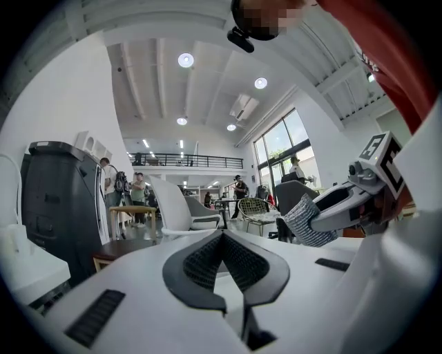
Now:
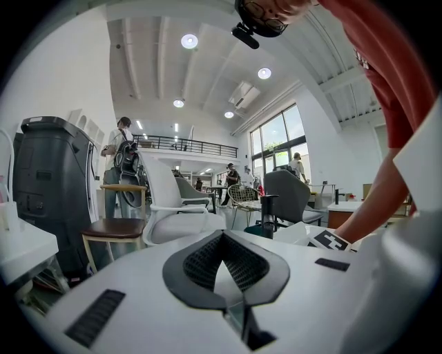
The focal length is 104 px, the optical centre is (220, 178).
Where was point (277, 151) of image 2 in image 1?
[283, 158]
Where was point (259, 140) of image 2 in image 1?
[263, 149]
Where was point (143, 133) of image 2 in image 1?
[150, 151]
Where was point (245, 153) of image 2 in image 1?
[251, 163]
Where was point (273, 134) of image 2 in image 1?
[277, 141]
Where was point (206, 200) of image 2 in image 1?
[216, 217]
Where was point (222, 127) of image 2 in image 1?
[225, 140]
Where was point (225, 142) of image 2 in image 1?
[230, 154]
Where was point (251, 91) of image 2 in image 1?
[250, 102]
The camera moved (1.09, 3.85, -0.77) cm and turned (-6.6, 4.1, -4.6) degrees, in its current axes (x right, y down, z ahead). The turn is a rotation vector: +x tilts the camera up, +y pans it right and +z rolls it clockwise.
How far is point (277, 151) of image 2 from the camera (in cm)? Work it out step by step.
Same point in image 1: (283, 158)
Lens distortion: too large to triangulate
Estimated depth ~ 463.2 cm
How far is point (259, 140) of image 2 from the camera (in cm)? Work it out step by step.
Same point in image 1: (263, 149)
Lens distortion: small
With the camera's turn undone = (263, 149) rotated by (6.6, -4.1, 4.6) degrees = (259, 140)
Parallax in x = 259 - 259 = 0 px, too small to triangulate
Estimated depth ~ 578.8 cm
